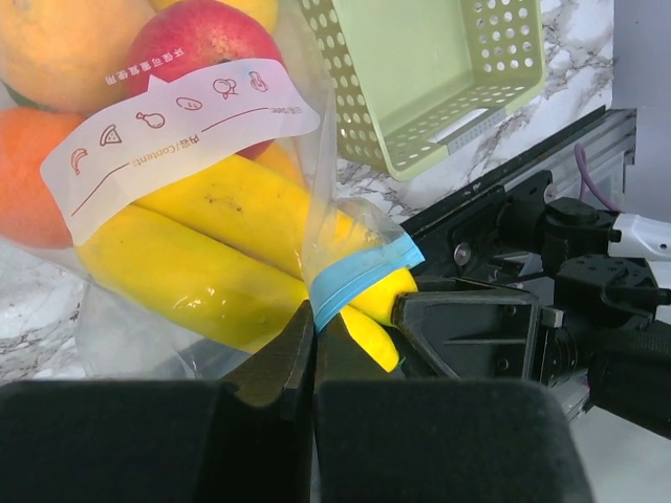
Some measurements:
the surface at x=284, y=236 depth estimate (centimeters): 15.6
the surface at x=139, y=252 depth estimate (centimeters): 14.6
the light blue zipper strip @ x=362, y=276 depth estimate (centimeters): 13.0
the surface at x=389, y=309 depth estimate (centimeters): 19.1
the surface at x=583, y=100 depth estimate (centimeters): 57.8
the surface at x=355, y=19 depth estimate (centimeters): 36.5
